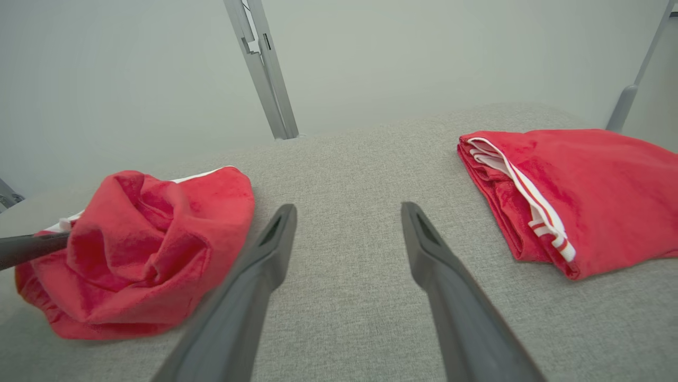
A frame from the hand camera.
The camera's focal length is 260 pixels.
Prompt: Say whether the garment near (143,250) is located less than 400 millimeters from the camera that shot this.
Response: yep

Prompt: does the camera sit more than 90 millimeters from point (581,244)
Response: yep

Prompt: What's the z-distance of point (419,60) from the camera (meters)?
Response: Estimated at 0.651 meters.

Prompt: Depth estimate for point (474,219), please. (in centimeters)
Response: Close to 24.0 centimeters.

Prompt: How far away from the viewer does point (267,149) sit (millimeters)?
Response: The camera is 437 millimeters from point (267,149).

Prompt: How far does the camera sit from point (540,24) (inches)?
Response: About 23.7 inches from the camera.

